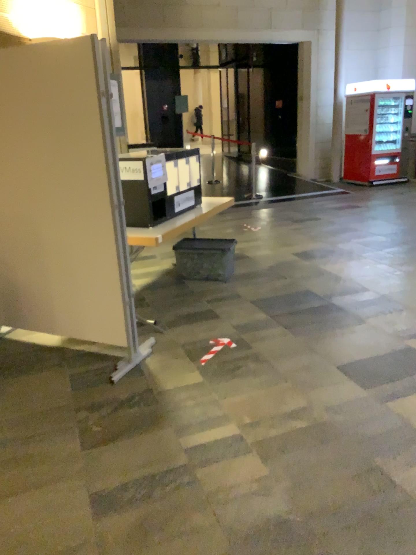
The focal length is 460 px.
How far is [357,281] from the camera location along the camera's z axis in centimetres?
424

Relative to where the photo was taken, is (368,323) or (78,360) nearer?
(78,360)

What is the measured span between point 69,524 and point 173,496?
1.38ft

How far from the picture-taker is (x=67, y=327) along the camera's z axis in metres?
3.16

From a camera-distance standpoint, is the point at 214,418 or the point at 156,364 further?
the point at 156,364

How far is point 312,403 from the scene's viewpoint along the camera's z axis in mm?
2504

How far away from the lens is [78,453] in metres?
2.22

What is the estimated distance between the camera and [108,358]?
3.13m

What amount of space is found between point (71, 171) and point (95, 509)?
1.81 metres

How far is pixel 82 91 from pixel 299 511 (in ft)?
7.58

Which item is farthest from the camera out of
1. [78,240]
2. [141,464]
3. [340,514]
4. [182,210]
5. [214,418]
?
[182,210]

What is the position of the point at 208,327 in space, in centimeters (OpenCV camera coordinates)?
(1, 42, 352)

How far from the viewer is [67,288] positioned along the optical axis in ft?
9.97

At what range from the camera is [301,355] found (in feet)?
9.88

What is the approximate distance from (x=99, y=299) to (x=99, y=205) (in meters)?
0.60

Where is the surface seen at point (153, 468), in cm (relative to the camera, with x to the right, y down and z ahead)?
(-24, 89, 210)

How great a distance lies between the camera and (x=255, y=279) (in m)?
4.44

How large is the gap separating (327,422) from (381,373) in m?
0.63

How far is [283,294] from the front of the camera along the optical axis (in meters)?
4.03

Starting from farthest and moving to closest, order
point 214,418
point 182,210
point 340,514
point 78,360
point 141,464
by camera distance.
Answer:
point 182,210 → point 78,360 → point 214,418 → point 141,464 → point 340,514

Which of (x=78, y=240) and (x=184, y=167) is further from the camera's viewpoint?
(x=184, y=167)

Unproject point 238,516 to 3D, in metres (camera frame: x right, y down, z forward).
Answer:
(0.12, 0.96, 1.81)

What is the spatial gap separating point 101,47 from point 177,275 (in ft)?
8.10
